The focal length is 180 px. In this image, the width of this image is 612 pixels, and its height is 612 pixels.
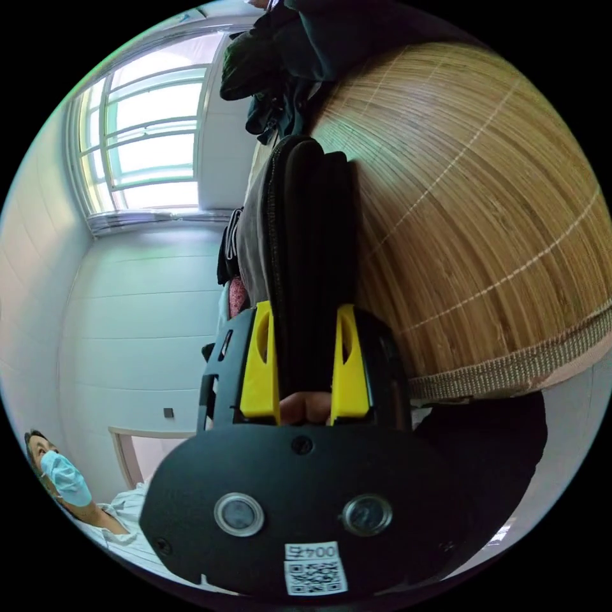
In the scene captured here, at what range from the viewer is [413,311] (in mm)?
115

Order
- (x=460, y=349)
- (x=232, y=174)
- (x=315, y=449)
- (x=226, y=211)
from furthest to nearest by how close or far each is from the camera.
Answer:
1. (x=226, y=211)
2. (x=232, y=174)
3. (x=460, y=349)
4. (x=315, y=449)

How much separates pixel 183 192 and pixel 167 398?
9.328 feet

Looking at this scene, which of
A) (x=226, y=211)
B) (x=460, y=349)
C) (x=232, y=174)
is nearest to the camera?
(x=460, y=349)

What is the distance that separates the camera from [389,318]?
136 millimetres

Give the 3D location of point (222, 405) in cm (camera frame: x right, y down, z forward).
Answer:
(-3.4, 3.8, 6.0)

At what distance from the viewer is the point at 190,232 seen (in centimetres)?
234.6

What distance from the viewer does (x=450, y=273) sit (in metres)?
0.087

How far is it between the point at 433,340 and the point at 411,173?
125mm

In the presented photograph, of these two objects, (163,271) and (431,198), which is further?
(163,271)

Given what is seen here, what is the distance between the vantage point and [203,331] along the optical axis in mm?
1952

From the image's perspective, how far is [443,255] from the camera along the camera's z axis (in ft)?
0.295

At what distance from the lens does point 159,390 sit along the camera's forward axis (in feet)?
4.829

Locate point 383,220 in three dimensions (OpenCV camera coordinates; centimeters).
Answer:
(6.5, -7.9, 13.4)

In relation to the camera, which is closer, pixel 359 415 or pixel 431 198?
pixel 359 415

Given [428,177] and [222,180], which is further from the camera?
[222,180]

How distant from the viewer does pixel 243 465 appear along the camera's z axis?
1.52 inches

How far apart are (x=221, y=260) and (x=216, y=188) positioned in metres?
1.615

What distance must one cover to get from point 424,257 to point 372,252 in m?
0.054

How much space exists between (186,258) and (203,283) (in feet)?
1.726

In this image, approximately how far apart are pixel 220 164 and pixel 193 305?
1.846m

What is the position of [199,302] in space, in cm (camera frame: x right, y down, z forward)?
(-141.6, -11.4, 206.1)

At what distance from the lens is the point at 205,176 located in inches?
67.65
